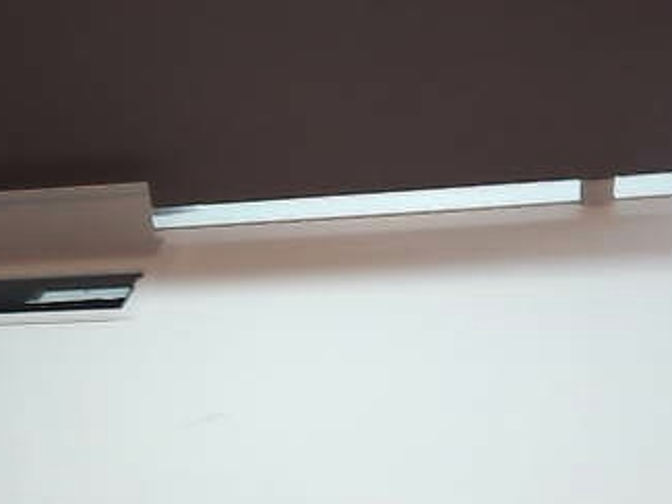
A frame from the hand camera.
The depth of the spot at 584,127 is 668 mm.
The direct distance between the spot at 582,189 and the spot at 623,124 works out to 57 mm.
Along the camera's viewing axis, the spot at 34,459 is 458 mm out.
From the lens, the spot at 470,321 is about 552 mm away.
Measured in 3D, the distance from the spot at 584,127 to the spot at 180,436 is 365 mm.
From the lens, the spot at 623,124 is about 665 mm away.
The distance between the lens and the spot at 582,189 is 702 mm.
The range from the camera to the spot at 79,407 is 502 mm.
